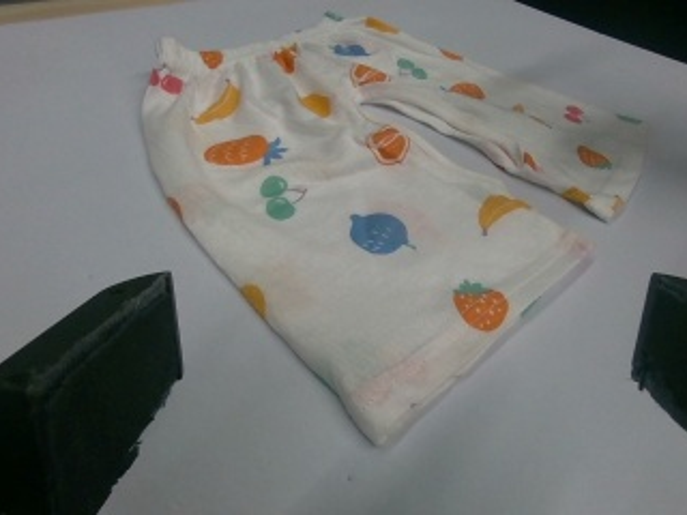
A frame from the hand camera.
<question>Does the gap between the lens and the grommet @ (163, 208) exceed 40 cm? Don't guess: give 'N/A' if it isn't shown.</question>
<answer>N/A</answer>
